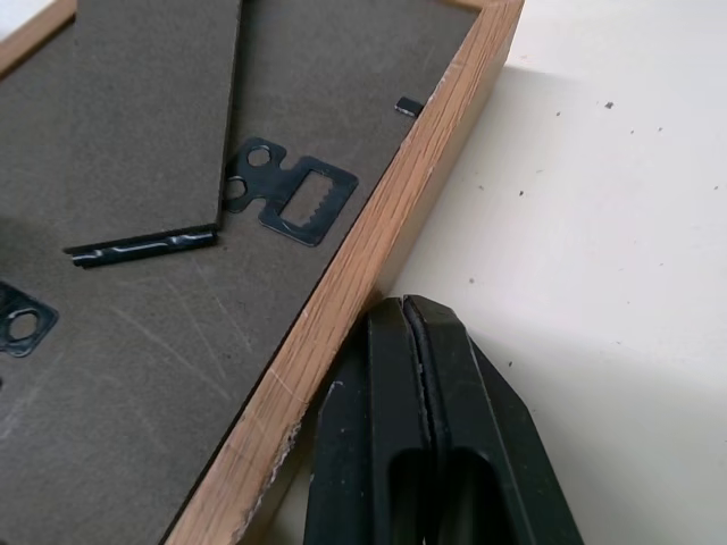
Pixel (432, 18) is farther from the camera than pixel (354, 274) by 3.8 cm.
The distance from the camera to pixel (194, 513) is 6.7 cm.
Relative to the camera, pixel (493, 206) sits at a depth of 12.6 cm.
